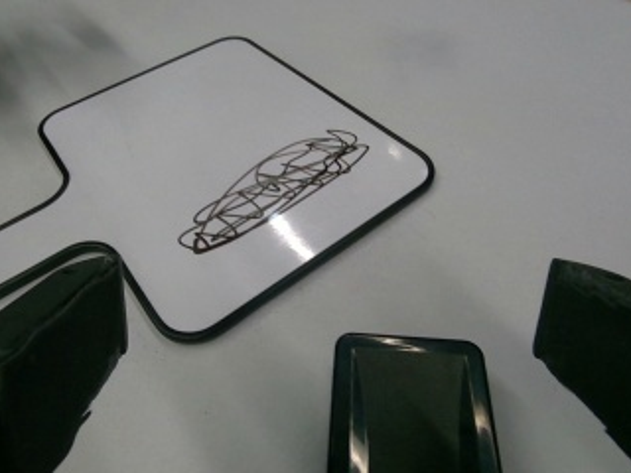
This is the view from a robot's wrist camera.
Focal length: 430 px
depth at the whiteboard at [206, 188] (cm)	22.9
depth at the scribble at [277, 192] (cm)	22.5
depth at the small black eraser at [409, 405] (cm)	13.6
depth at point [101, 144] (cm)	25.5
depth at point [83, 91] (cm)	29.5
